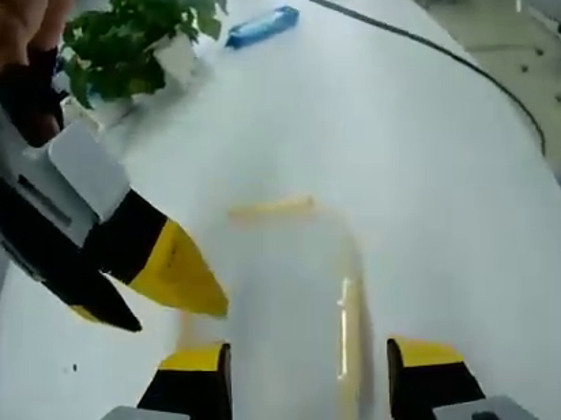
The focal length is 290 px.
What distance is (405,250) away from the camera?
0.221m

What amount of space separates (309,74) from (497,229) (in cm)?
34.8

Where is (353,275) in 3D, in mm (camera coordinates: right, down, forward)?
(59, 54, 228)

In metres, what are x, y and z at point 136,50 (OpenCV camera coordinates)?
(-0.274, -0.291, 0.429)

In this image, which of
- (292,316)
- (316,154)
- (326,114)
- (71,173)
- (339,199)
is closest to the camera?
(71,173)

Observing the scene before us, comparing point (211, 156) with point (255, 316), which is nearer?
point (255, 316)

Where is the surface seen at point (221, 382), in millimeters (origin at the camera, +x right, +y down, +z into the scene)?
(-19, 52, 76)

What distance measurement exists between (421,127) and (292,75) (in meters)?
0.239

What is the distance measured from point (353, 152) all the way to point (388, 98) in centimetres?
10.0

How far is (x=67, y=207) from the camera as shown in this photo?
0.244 ft

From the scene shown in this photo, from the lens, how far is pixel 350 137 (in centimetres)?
30.9

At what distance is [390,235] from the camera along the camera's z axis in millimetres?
233

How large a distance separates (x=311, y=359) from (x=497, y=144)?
0.900 feet

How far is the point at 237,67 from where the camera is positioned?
0.527 meters

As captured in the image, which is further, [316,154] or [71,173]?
[316,154]

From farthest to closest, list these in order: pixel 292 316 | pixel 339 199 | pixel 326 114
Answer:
pixel 326 114
pixel 339 199
pixel 292 316

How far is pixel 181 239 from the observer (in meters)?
0.106

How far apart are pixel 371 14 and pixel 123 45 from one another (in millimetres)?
493

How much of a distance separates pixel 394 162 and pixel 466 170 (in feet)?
0.243

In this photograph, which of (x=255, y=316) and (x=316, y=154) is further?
(x=316, y=154)

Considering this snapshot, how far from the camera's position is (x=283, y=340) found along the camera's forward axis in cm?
22.0

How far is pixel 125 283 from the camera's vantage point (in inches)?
3.75

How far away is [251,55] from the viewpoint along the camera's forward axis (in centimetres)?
53.9
